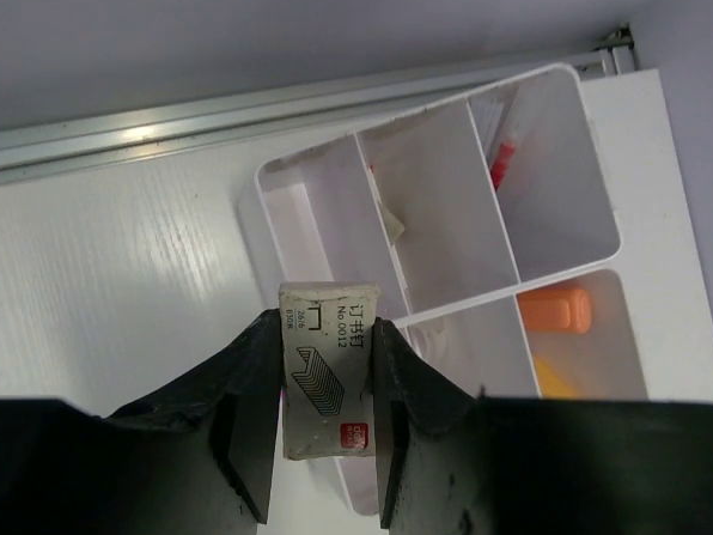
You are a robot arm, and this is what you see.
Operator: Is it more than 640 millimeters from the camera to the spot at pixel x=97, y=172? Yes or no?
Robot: no
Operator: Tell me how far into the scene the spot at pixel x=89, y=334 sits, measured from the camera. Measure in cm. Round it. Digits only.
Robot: 25
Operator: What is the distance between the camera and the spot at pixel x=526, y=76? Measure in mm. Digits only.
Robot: 221
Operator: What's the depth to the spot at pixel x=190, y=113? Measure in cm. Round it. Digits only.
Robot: 30
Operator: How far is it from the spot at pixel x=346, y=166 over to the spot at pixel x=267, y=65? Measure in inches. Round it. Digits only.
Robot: 5
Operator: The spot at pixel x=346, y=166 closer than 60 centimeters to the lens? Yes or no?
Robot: yes
